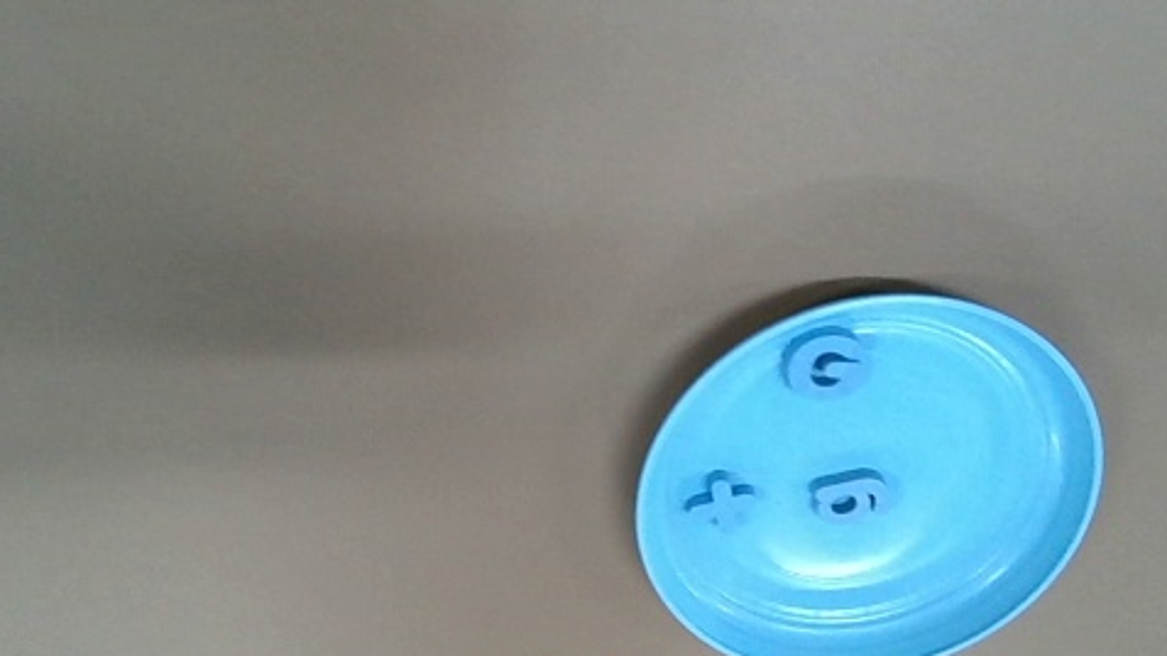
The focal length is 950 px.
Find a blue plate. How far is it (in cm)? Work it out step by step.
Pixel: (1009, 456)
Edge pixels: (649, 574), (1090, 397)
Size in pixels = sqrt((1090 - 649)**2 + (574 - 397)**2) = 475 px
Physical size ~ 19.6 cm
Distance from the camera = focal length * physical size / size in pixels = 950 * 19.6 / 475 = 39.2 cm
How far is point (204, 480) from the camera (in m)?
0.41
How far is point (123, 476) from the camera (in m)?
0.41
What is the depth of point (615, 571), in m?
0.45
